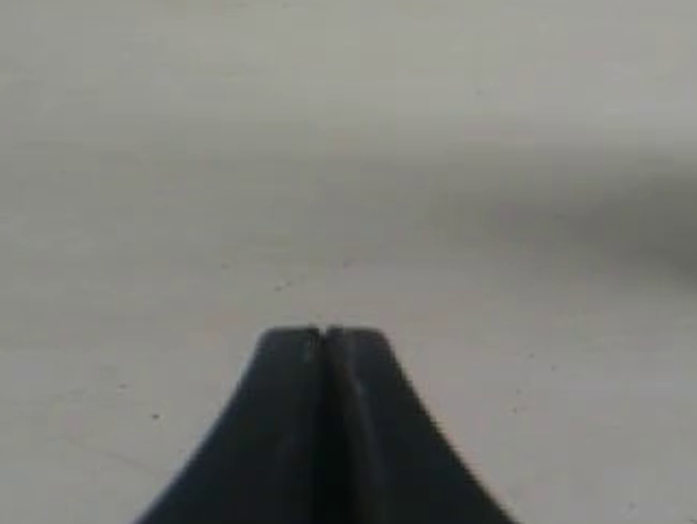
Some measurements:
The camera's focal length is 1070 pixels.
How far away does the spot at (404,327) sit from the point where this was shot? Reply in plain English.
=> I'd estimate 364 mm.
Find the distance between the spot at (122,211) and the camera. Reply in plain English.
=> Estimated at 407 mm.
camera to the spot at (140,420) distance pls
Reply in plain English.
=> 333 mm.
